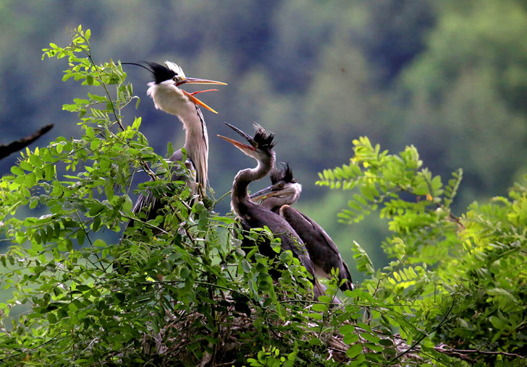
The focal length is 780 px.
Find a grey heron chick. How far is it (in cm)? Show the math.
Location: (257, 211)
Endpoints: (226, 122), (316, 298)
Size in pixels = sqrt((316 - 226)^2 + (298 - 122)^2) = 198 px
True size ≈ 49.0 cm
Depth = focal length * true size / size in pixels = 780 * 49.0 / 198 = 193.0 cm
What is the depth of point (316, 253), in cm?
200.0
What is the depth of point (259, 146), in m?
2.006
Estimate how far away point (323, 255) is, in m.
1.997
